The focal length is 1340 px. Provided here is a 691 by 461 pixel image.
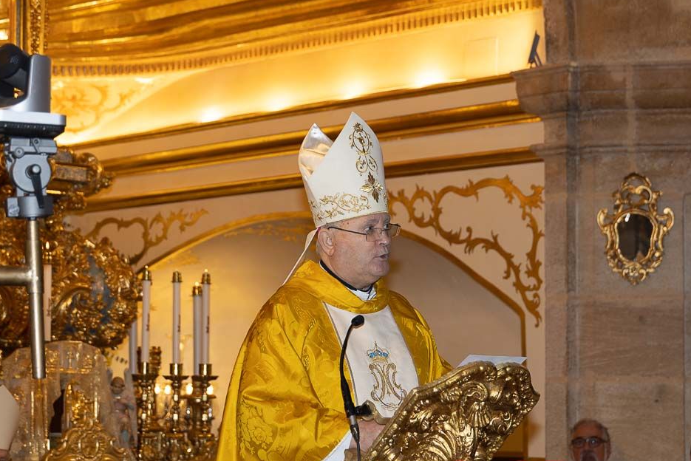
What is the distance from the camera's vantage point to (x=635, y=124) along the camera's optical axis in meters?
5.82

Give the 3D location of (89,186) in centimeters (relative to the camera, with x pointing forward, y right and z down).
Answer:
(595, -113, -19)

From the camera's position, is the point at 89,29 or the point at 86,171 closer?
the point at 86,171

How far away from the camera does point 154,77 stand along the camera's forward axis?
926cm

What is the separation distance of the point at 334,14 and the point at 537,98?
2.35 meters

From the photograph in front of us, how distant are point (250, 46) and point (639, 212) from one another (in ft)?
11.8

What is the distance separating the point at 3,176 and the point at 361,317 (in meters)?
3.04

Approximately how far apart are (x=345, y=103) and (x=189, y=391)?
283 centimetres

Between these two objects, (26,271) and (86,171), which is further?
(86,171)

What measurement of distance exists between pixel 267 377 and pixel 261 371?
19mm

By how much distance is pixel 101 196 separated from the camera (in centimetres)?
907

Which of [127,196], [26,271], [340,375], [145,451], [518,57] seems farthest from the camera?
[127,196]

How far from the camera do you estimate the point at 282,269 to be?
29.7 feet

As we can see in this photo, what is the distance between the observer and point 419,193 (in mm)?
7056

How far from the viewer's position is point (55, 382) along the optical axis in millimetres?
5498

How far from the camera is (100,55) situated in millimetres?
9460

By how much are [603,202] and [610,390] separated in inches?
32.2

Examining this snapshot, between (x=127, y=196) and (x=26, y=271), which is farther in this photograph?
(x=127, y=196)

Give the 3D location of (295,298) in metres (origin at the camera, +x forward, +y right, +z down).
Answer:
(3.33, -0.12, 0.17)

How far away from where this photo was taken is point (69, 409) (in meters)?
5.47

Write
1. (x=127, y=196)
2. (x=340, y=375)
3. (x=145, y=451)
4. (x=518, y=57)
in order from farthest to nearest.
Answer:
(x=127, y=196) → (x=518, y=57) → (x=145, y=451) → (x=340, y=375)

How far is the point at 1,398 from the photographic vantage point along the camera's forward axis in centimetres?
440

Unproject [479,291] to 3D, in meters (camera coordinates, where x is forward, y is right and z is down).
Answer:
(7.53, 0.75, 0.34)
